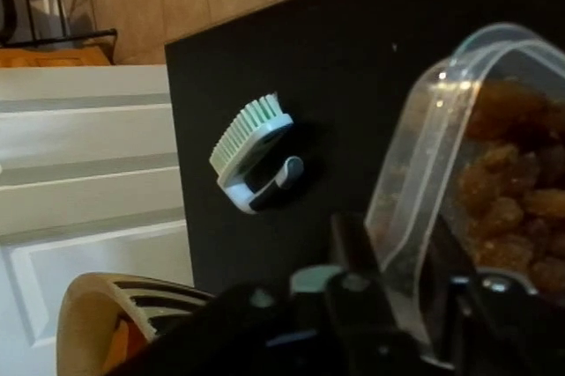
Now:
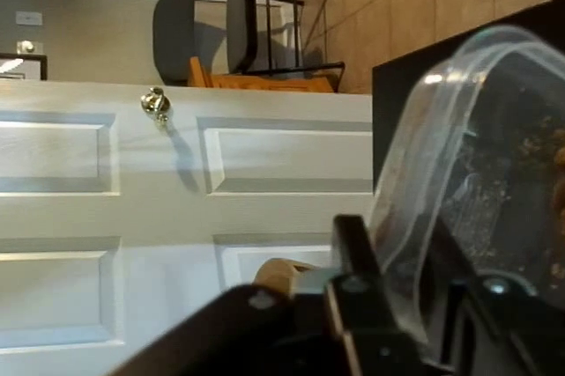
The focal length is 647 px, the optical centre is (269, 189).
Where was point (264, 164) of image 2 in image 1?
[47, 149]
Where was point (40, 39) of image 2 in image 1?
out of view
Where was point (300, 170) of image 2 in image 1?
[88, 152]
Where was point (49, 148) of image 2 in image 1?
out of view
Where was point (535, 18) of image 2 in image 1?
out of view
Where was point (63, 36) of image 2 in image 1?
out of view
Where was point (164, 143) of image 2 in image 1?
out of view
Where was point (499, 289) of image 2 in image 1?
on the gripper
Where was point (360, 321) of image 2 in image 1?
on the gripper
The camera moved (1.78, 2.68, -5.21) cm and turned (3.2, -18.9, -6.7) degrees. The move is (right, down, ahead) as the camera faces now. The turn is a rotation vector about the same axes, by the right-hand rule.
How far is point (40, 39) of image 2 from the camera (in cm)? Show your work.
Match in image 1: out of view, so can't triangulate
Depth by eye ≈ 317.4 cm
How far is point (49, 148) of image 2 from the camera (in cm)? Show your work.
Match in image 1: out of view, so can't triangulate
Depth by eye ≈ 133.7 cm
